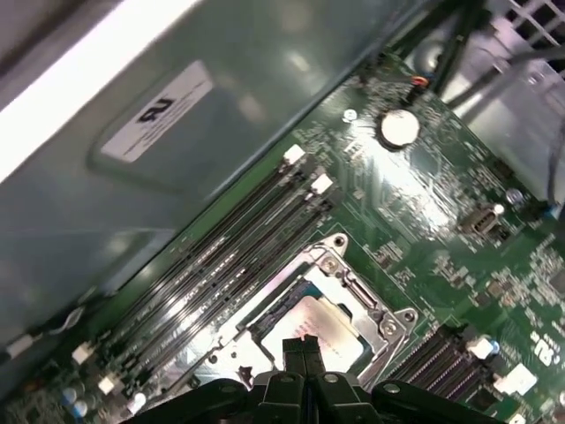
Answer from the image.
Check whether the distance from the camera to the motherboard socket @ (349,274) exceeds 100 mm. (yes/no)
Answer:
Yes
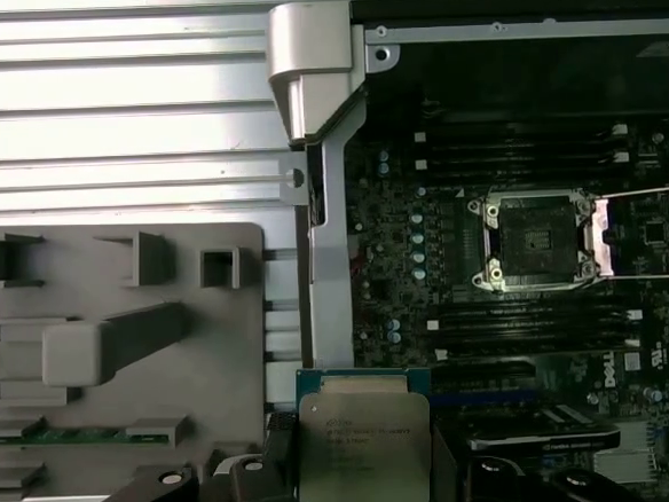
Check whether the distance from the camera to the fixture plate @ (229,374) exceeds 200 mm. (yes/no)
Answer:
Yes
